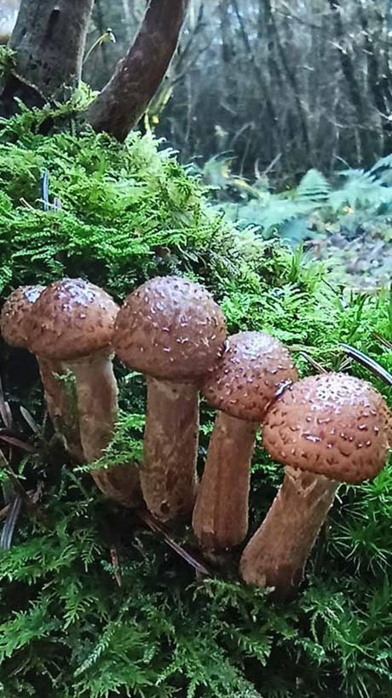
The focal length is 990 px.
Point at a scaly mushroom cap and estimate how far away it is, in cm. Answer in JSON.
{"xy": [170, 329], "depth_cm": 28.7}
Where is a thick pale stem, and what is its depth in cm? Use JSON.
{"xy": [101, 424], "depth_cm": 33.6}
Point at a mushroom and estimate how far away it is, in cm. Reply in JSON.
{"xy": [174, 378], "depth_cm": 29.2}
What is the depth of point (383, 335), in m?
0.386
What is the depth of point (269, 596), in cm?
32.0
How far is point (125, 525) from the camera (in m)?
0.348
